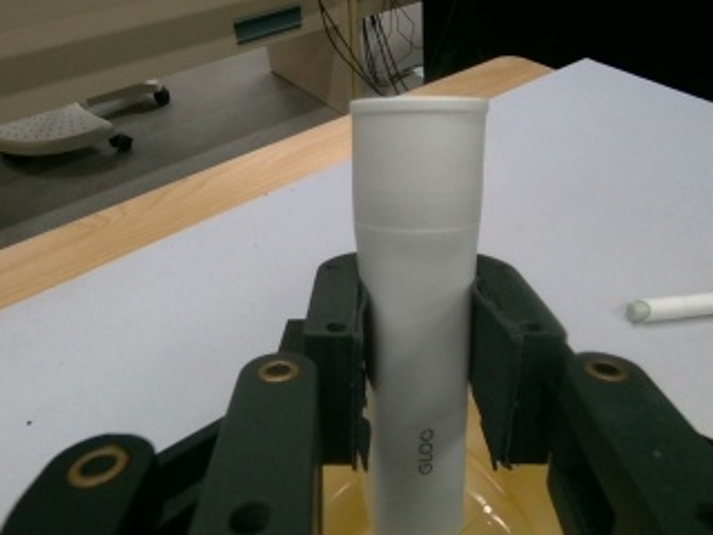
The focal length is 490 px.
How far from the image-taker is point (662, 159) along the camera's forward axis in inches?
15.06

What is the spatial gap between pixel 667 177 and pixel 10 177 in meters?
1.845

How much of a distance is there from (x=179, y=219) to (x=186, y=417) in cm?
19.5

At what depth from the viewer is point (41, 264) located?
0.359 metres

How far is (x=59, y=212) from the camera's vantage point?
1432 mm

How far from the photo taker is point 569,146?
1.321 ft

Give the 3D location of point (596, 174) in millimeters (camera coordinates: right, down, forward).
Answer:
(186, -72, 372)

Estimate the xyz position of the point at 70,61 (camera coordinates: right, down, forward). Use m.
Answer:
(-0.679, -0.489, 1.146)

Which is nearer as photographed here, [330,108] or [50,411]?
[50,411]

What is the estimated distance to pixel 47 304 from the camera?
30.1cm

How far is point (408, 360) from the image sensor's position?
0.090 m

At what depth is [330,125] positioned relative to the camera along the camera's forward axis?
0.484 meters

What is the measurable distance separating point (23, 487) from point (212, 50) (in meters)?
1.325

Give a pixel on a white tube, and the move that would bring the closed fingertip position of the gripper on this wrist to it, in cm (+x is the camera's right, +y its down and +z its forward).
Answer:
(420, 302), offset (0.1, -0.1, -2.6)

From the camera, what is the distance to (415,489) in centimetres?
9.6

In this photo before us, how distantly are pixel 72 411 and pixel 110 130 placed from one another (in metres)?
1.601

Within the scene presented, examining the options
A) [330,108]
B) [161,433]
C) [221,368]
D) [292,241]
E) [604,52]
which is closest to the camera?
[161,433]

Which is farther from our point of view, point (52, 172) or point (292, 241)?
point (52, 172)
